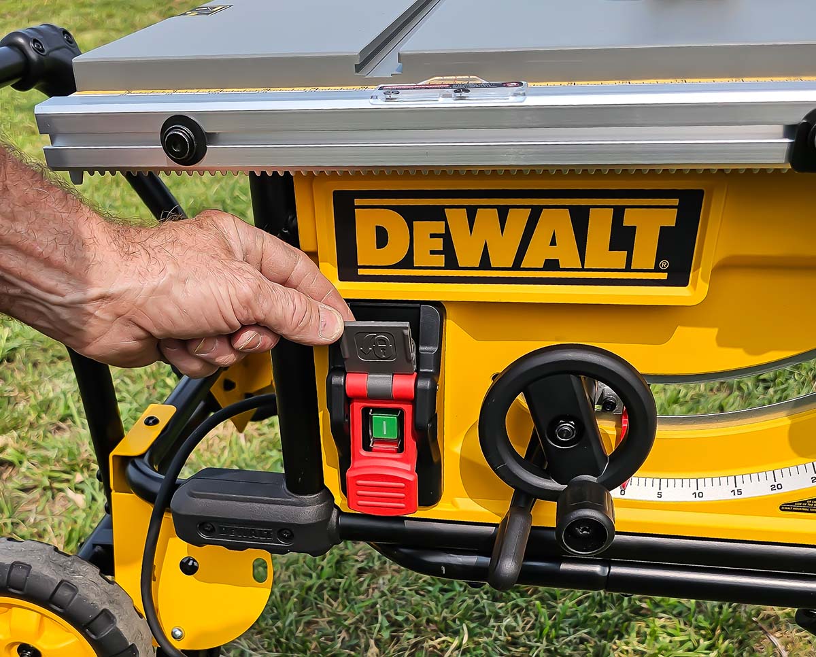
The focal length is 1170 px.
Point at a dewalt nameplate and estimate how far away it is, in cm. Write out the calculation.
Pixel: (519, 235)
Edges: (337, 235), (696, 235)
Apparent size = 696 − 337 = 359 px
Real size ≈ 21.4 cm
Depth = focal length × real size / apparent size = 1170 × 21.4 / 359 = 69.7 cm
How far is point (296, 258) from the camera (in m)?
0.723
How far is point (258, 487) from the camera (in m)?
0.811
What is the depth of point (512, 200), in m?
0.692
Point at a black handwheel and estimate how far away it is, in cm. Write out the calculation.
Pixel: (566, 419)
Edges: (479, 432), (653, 405)
Apparent size = √((653 − 479)² + (432 − 405)²) = 176 px
Real size ≈ 10.9 cm
Depth = focal length × real size / apparent size = 1170 × 10.9 / 176 = 72.5 cm
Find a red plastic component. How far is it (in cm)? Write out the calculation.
Pixel: (383, 460)
Edges: (366, 374), (383, 514)
Apparent size = √((383 − 366)² + (514 − 374)²) = 141 px
Real size ≈ 9.1 cm
Depth = focal length × real size / apparent size = 1170 × 9.1 / 141 = 75.5 cm
